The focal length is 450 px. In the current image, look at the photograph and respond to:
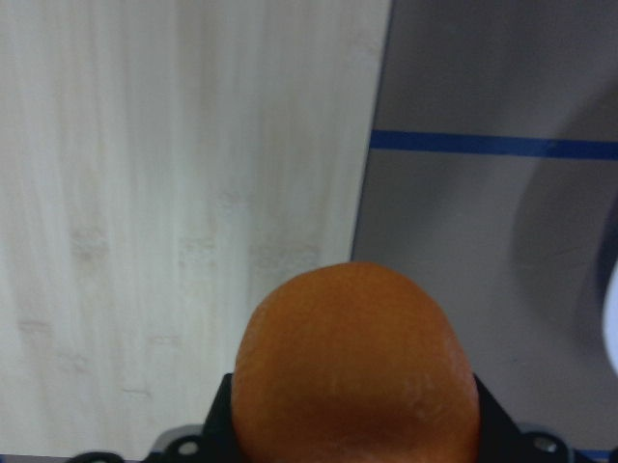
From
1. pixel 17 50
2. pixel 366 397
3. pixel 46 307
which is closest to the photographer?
pixel 366 397

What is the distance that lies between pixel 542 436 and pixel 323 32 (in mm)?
175

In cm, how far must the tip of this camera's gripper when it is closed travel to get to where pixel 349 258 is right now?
10.4

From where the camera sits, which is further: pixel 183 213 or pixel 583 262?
pixel 583 262

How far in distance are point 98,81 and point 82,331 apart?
0.491ft

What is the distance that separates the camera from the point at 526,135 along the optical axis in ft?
0.759

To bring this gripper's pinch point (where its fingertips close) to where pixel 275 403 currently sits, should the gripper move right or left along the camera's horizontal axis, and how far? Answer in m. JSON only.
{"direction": "left", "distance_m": 0.021}

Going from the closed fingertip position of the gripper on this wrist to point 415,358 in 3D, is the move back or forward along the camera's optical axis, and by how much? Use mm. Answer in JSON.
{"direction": "back", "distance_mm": 45}

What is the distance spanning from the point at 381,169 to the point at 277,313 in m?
0.131

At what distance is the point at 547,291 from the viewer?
0.904ft

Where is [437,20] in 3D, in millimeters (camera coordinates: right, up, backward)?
(58, 98, -206)

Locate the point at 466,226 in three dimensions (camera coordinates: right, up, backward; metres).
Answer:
(0.088, 0.004, -0.254)

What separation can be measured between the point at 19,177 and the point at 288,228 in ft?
0.455

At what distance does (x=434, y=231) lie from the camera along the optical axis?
25.5 centimetres

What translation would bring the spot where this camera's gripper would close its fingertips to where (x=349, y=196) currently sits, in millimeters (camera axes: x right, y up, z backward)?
(7, 77, -76)

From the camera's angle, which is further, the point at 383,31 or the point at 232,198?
the point at 232,198

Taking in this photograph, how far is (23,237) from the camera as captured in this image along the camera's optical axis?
24.1 cm

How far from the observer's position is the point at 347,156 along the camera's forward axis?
0.743 ft

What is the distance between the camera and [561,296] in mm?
277

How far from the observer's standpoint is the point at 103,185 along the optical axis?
22.9 centimetres

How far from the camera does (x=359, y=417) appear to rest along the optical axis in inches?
4.19

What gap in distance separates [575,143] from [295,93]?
0.487ft

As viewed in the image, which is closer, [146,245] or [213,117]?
[213,117]

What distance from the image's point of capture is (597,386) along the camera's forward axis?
0.313 m

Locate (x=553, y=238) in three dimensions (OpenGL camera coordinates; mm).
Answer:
(140, -3, -259)

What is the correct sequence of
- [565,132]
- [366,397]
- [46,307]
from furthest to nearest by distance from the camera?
[46,307]
[565,132]
[366,397]

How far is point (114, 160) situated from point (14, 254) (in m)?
0.084
